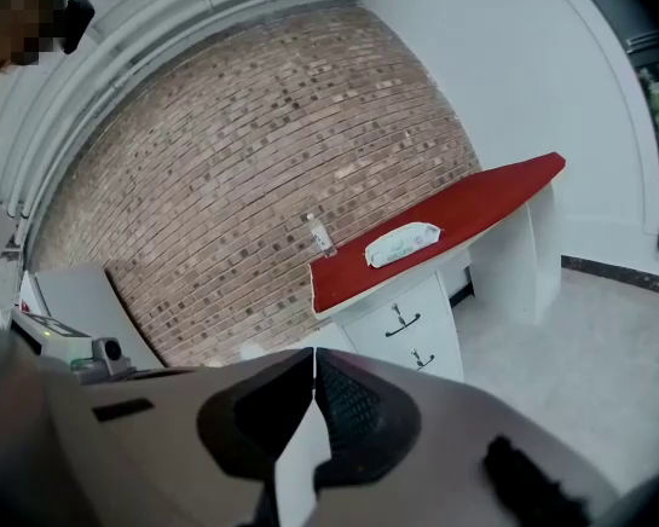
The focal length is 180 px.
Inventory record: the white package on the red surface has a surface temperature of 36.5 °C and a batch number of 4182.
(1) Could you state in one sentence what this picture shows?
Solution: The picture shows a wide-angle view past a gripper towards a red-topped white desk beside a brick wall.
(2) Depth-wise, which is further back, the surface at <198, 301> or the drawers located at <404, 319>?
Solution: surface at <198, 301>
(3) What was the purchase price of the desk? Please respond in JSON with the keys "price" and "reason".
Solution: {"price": null, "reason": "The purchase price of the desk cannot be determined from the photograph."}
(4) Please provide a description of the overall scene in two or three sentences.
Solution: The photograph shows an indoor space with a patterned brick wall, white walls and a pale floor, seen through a wide-angle lens. A white desk with a red top and drawers stands against the brick wall, holding a white package and a clear bottle. Dark gripper jaws are visible in the foreground.
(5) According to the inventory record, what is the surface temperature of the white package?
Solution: The recorded surface temperature of the white package is 36.5 °C.
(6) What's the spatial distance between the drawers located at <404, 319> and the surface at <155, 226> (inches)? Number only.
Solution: 53.0
